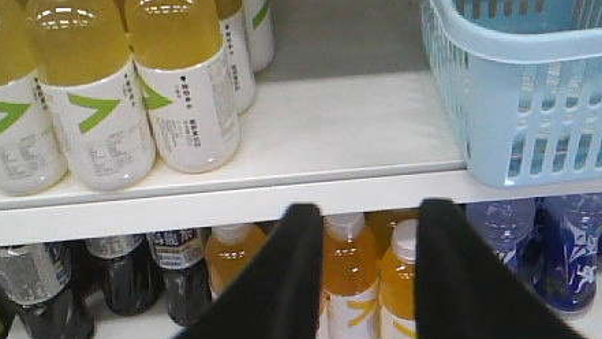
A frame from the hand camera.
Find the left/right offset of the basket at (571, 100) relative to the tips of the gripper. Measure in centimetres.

Right: 14.4 centimetres

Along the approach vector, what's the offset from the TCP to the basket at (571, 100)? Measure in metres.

~0.326 metres

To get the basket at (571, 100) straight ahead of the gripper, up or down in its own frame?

Down

